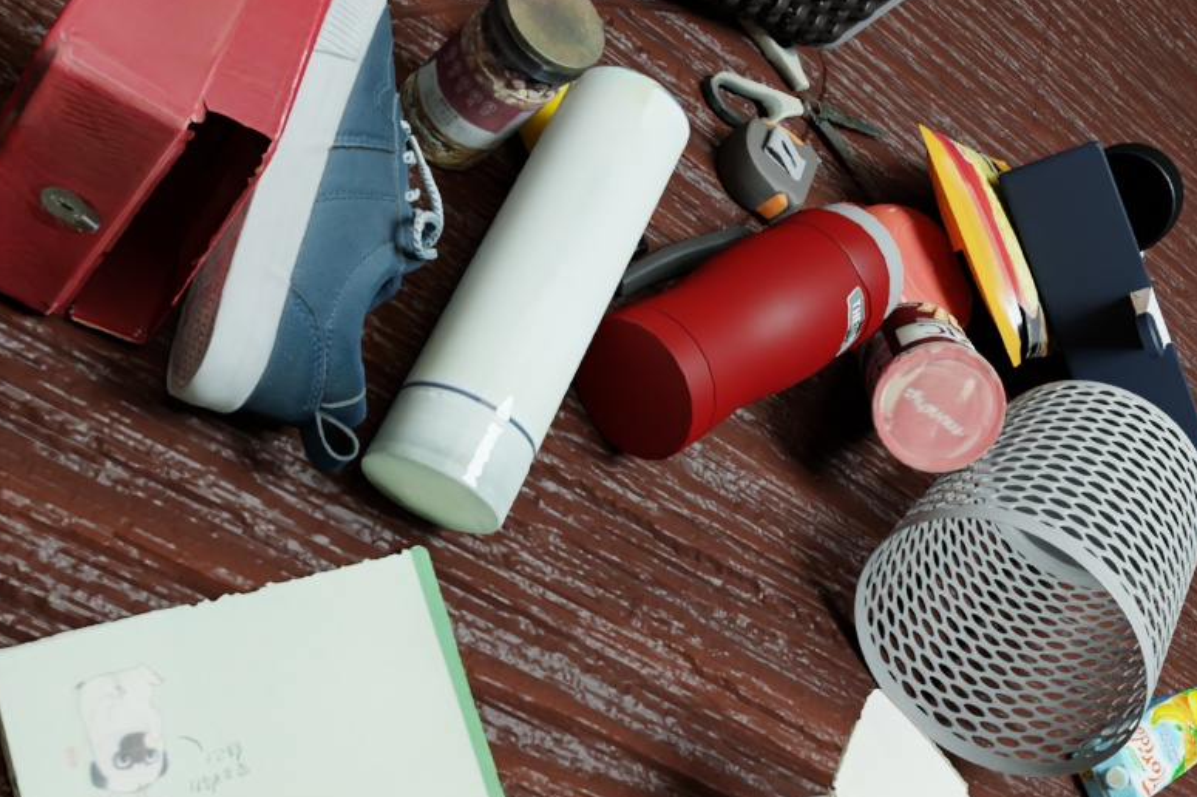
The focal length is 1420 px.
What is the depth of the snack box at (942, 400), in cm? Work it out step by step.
Edge pixels: (931, 305), (931, 474)
Actual size across the line of sight ≈ 9.7 cm
Size in the image = 474 − 305 = 169 px
Depth = focal length × actual size / size in the image = 1420 × 9.7 / 169 = 81.5 cm
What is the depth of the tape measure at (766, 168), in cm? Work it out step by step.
Edge pixels: (724, 138), (805, 201)
Actual size across the line of sight ≈ 6.3 cm
Size in the image = √((805 − 724)² + (201 − 138)²) = 103 px
Depth = focal length × actual size / size in the image = 1420 × 6.3 / 103 = 86.9 cm
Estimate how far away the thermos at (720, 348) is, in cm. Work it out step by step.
Edge pixels: (588, 414), (895, 241)
Actual size across the line of sight ≈ 19.0 cm
Size in the image = √((895 − 588)² + (414 − 241)²) = 352 px
Depth = focal length × actual size / size in the image = 1420 × 19.0 / 352 = 76.6 cm
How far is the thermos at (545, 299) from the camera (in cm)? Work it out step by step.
Edge pixels: (656, 82), (415, 514)
Actual size across the line of sight ≈ 22.8 cm
Size in the image = √((656 − 415)² + (514 − 82)²) = 495 px
Depth = focal length × actual size / size in the image = 1420 × 22.8 / 495 = 65.4 cm
